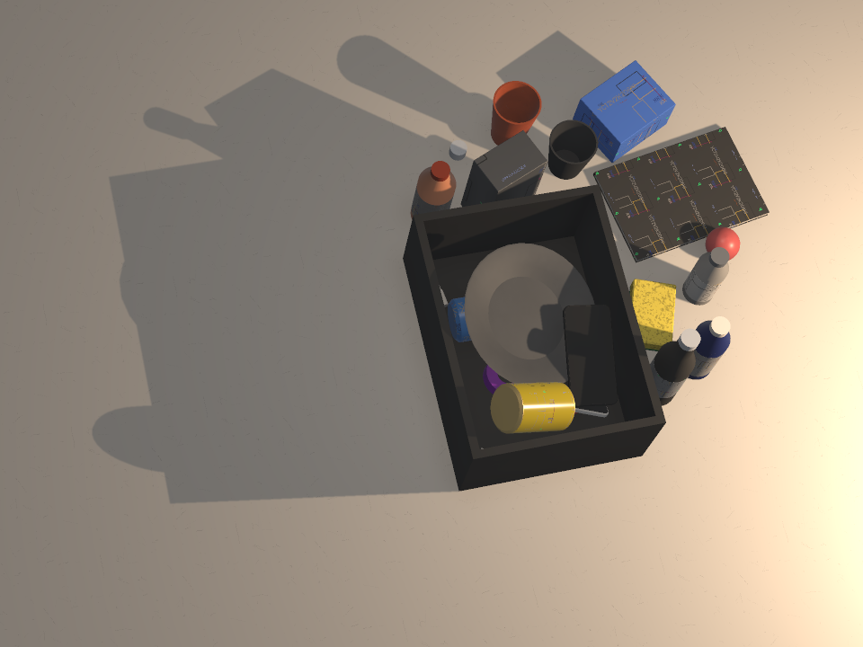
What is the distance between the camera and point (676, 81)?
128.52 inches

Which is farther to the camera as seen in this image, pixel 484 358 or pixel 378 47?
pixel 378 47

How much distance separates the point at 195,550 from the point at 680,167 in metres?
1.032

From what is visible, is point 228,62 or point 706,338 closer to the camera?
point 706,338

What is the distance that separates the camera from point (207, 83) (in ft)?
10.380

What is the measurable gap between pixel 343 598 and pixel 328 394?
0.326 metres

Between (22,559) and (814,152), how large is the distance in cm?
147.4

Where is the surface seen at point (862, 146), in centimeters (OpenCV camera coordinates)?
(73.8, -30.4, 325.9)

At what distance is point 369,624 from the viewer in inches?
112.82

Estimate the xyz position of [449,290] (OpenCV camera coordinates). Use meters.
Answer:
(0.030, -0.053, 3.074)

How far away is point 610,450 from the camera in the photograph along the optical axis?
2.935 m

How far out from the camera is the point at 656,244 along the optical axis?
123.41 inches

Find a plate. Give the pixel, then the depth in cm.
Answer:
(523, 311), 292.6 cm

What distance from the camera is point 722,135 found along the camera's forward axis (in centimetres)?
322.3

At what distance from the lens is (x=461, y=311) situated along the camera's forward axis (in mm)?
2988

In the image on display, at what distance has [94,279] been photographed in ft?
9.896

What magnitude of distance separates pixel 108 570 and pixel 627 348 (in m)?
0.859

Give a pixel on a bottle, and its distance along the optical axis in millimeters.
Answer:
(434, 190), 2990 millimeters
